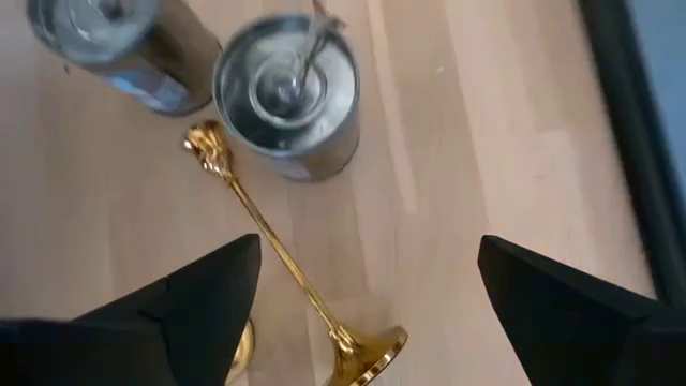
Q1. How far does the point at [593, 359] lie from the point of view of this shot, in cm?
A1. Roughly 6.5 centimetres

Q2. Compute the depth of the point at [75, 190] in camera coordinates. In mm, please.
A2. Roughly 268 millimetres

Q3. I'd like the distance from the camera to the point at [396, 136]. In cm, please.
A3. Roughly 25.9 centimetres

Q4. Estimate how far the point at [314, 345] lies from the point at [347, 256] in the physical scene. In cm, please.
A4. Roughly 6.7 centimetres

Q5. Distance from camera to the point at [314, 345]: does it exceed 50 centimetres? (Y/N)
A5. N

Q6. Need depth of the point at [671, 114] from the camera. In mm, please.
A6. Roughly 240 millimetres

